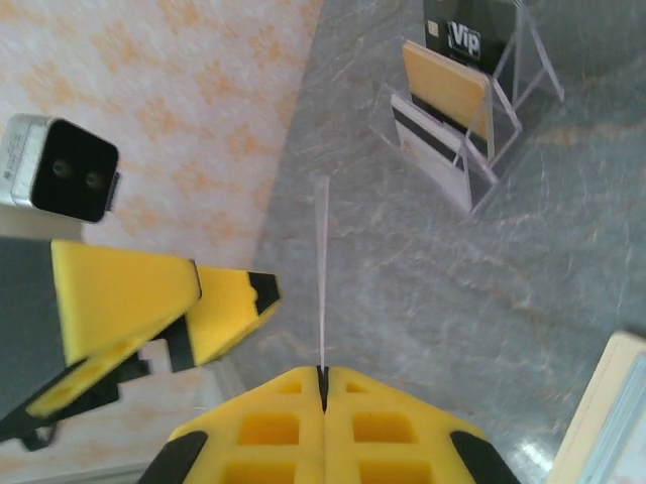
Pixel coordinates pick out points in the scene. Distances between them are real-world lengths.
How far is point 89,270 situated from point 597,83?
0.259 m

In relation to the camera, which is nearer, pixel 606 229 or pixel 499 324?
pixel 606 229

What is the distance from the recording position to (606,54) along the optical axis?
21.4cm

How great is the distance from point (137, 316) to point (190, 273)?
0.066ft

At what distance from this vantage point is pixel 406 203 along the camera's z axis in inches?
13.01

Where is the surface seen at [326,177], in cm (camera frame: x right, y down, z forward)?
(-0.1, -6.8, 44.3)

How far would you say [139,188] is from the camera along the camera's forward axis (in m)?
0.544

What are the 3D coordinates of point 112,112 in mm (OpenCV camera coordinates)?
(-275, -162, 502)

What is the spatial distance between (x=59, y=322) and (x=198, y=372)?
627 mm

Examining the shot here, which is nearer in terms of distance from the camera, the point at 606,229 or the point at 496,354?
the point at 606,229

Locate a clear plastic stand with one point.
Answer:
(482, 192)

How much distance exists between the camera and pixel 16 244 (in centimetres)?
11.0

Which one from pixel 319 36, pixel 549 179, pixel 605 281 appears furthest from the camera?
pixel 319 36

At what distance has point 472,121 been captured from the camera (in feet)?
0.746

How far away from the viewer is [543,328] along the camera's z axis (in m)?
0.223

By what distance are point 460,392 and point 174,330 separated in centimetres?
18.7

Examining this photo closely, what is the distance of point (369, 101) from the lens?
39.3cm

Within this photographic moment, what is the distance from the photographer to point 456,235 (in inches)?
11.13
